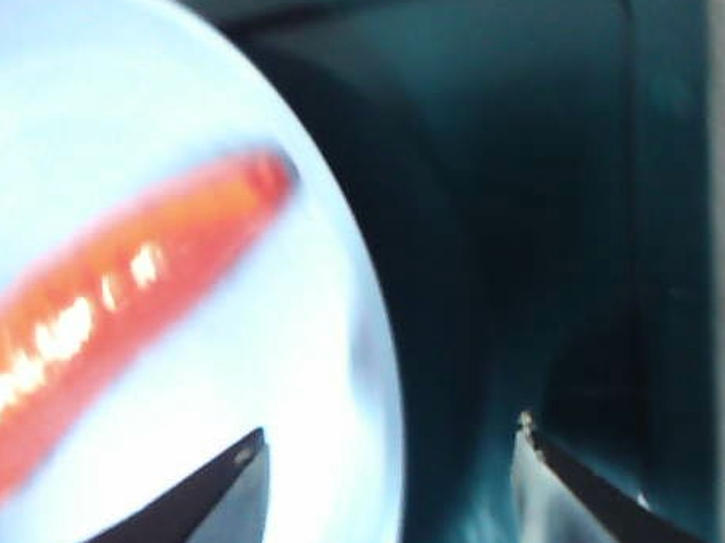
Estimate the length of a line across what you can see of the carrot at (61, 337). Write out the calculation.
Actual size ≈ 3.1 cm
Opposite edges: (15, 283), (104, 387)
Size in pixels = sqrt((104 - 15)^2 + (387 - 283)^2) = 137 px
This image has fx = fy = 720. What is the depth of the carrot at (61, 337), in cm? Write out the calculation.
Distance from the camera = focal length * actual size / size in pixels = 720 * 3.1 / 137 = 16.3 cm
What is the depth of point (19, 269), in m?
0.194
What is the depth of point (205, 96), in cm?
15.1
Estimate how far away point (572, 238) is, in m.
0.139
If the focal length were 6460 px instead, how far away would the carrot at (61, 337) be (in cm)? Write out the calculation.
Distance from the camera = focal length * actual size / size in pixels = 6460 * 3.1 / 137 = 146.2 cm
